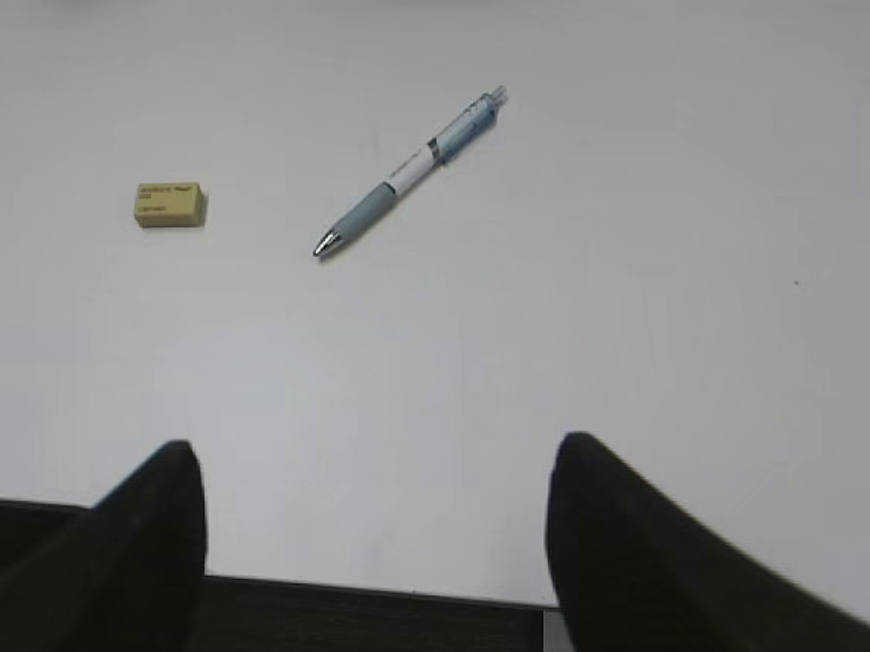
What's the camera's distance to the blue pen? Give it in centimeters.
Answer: 39
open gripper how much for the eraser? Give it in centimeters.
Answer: 2
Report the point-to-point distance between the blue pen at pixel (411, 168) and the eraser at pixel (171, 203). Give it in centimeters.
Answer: 12
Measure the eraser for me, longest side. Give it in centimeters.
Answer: 4
